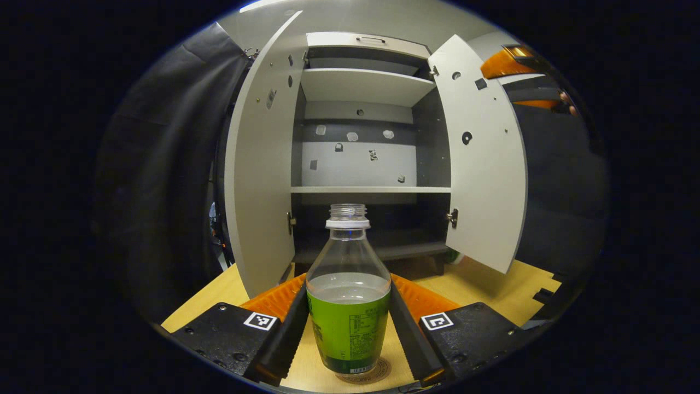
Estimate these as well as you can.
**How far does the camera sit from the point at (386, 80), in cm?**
46.3 centimeters

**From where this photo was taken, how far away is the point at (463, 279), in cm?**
42.1 centimeters

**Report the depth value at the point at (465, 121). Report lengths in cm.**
34.6 centimeters

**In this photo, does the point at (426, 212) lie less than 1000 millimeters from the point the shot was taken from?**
Yes

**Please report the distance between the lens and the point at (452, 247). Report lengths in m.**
0.418 meters

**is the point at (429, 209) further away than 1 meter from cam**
No

